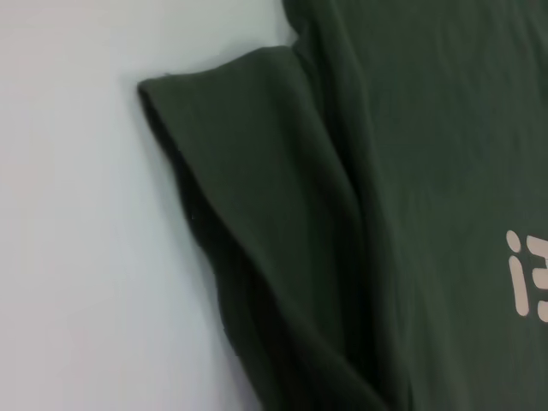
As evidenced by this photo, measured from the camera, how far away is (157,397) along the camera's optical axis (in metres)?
0.165

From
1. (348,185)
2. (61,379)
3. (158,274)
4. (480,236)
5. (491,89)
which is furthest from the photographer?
(491,89)

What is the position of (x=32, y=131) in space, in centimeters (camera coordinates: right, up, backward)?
(-7.5, 2.5, -16.8)

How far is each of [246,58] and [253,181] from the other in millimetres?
58

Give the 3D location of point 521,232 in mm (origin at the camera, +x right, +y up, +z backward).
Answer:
(153, -14, -319)

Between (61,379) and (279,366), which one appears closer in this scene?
(61,379)

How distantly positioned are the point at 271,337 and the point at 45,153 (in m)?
0.101

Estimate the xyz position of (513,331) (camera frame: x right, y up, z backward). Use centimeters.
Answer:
(12.9, -6.5, -27.8)

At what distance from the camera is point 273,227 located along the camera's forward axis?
0.207 m

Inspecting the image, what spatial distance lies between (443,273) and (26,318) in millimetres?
187

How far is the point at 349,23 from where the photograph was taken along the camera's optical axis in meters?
0.278

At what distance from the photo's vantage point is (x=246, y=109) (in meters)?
0.218

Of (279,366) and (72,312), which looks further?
(279,366)

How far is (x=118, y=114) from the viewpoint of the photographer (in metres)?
0.188

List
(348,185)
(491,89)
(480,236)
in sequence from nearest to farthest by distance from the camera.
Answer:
(348,185) → (480,236) → (491,89)

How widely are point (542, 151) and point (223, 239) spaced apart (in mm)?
274

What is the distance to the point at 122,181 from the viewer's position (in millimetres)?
181

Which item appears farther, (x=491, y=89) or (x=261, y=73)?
(x=491, y=89)

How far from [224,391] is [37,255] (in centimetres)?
7.6

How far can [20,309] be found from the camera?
0.150 m

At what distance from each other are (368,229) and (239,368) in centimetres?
7.7

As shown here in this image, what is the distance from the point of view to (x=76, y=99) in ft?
0.592

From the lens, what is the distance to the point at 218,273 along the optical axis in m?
0.190
